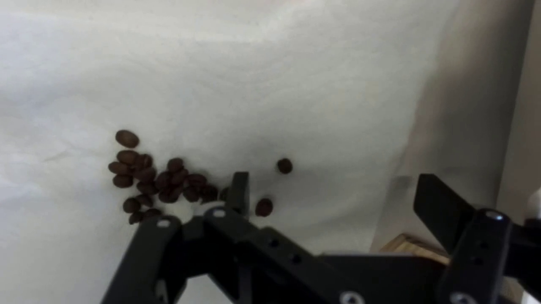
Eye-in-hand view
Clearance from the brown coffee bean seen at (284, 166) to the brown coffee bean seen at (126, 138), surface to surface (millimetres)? 70
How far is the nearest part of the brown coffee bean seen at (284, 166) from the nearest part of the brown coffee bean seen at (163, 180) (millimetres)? 54
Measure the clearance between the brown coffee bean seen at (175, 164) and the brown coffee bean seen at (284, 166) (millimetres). 48
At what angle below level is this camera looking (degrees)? 63
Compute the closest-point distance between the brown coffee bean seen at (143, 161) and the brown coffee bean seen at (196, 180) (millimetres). 18
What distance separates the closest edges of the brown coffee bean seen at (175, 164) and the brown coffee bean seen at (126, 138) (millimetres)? 17
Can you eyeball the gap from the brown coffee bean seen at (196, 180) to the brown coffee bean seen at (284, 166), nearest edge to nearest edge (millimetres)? 38
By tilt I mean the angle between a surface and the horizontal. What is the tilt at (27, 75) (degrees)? 0
